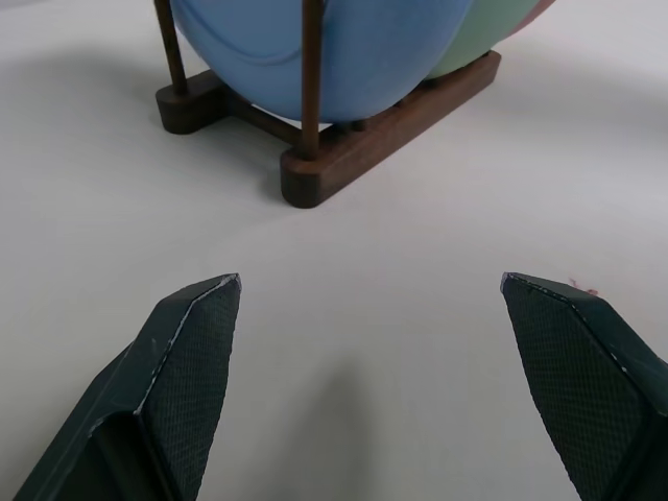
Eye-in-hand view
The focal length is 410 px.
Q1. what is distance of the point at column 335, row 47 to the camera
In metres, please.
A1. 0.151 m

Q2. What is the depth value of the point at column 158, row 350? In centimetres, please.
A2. 6.5 cm

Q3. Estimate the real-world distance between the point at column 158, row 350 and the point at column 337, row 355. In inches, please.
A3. 3.2 in

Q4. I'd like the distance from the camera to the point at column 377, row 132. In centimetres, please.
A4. 20.9 cm

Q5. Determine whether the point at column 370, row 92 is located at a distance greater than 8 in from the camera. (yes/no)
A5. No

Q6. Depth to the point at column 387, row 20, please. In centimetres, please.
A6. 13.8 cm

